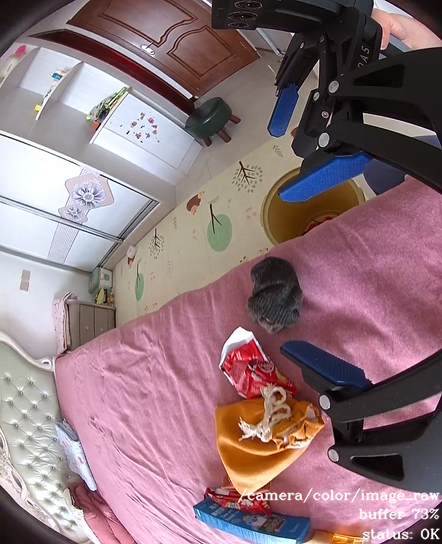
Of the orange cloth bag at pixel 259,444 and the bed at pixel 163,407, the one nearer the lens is the orange cloth bag.
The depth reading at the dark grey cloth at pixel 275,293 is 18.3 centimeters.
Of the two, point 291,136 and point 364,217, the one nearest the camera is point 364,217.
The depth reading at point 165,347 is 33.0 centimeters.
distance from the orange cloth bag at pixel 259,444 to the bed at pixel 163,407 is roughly 22.0 centimeters
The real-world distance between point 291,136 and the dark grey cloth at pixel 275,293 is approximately 106.8 centimeters.
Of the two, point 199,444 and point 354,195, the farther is point 354,195.
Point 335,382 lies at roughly 6.5 centimeters from the camera.
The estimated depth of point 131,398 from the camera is 36.5 centimeters.
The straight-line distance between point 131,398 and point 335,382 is 45.9 centimeters.
